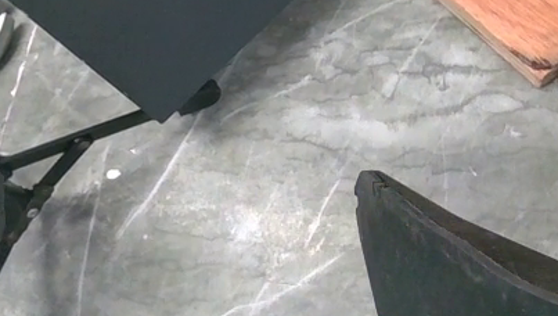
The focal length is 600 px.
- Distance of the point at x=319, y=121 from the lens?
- 27.1 cm
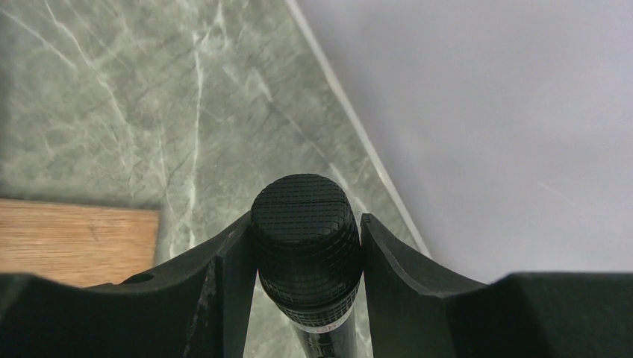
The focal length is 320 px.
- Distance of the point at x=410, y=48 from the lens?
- 25.8 cm
